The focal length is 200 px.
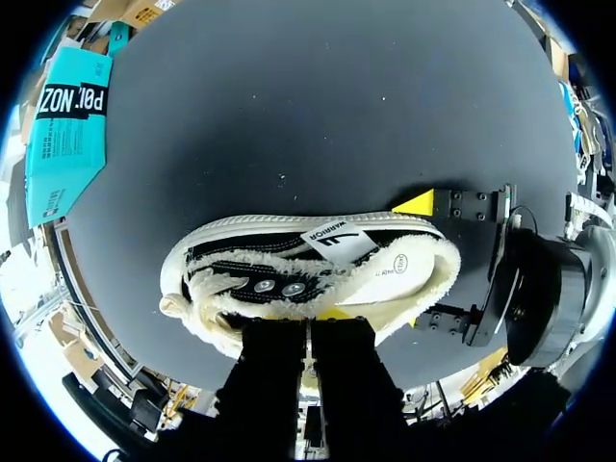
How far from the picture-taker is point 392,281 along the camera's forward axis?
0.493 ft

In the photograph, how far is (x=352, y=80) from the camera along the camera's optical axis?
13.5cm

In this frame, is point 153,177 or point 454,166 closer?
point 454,166

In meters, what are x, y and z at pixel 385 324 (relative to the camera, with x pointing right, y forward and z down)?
(0.056, 0.131, 0.073)

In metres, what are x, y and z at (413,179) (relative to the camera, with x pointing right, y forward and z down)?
(0.086, 0.152, -0.039)

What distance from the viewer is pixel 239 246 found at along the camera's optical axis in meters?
0.140

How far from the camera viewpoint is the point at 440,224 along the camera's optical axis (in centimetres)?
15.9

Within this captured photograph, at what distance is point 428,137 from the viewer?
14.0 centimetres

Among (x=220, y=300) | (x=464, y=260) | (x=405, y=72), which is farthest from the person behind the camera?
(x=464, y=260)

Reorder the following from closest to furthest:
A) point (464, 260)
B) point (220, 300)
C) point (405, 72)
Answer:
1. point (220, 300)
2. point (405, 72)
3. point (464, 260)

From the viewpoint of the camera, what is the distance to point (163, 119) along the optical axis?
15.6 centimetres

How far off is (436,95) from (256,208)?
0.193m

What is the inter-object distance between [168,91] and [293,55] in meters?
0.141

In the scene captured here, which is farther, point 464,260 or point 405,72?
point 464,260

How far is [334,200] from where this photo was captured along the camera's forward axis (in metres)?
0.163

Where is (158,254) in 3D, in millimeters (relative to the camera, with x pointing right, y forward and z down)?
(-186, 197, 35)

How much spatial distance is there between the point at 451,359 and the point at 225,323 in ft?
1.066

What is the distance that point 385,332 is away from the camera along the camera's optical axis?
0.127 metres

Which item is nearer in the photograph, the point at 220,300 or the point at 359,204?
the point at 220,300

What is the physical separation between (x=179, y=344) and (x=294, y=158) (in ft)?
1.094

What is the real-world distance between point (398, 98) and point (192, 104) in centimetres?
19.1

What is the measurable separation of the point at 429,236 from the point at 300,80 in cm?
15.7

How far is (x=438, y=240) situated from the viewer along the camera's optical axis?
12.1 centimetres
